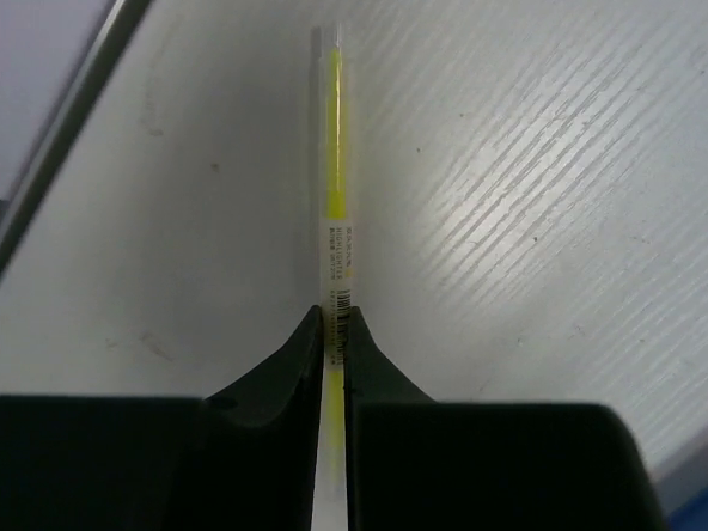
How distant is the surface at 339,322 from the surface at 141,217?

About 0.074 meters.

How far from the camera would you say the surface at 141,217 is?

About 0.154 meters.

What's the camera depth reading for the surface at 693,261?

About 0.142 meters.

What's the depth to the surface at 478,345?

About 0.155 meters.

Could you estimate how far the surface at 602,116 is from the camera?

About 0.133 meters.

